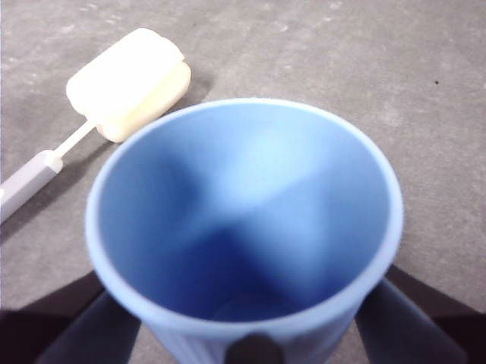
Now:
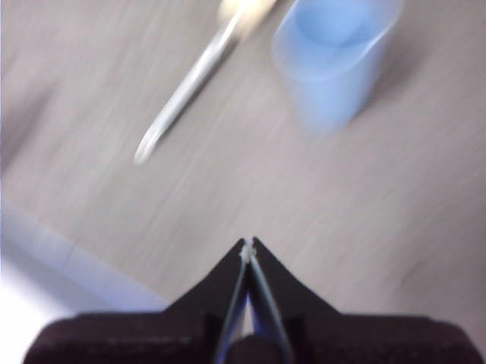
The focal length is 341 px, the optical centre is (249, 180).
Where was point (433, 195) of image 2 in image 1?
out of view
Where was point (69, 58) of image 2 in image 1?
out of view
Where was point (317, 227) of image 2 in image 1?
out of view
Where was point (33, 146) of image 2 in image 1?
out of view
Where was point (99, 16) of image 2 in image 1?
out of view
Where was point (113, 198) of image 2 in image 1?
out of view
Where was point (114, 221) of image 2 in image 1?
out of view
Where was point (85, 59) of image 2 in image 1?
out of view
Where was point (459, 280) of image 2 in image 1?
out of view
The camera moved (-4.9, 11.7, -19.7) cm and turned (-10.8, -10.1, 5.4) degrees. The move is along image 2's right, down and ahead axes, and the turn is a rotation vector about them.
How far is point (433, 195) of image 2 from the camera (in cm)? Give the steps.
Match in image 1: out of view, so can't triangulate
Depth by eye ~ 31.0 cm
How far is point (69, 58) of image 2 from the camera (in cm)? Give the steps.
Match in image 1: out of view, so can't triangulate
Depth by eye ~ 51.6 cm
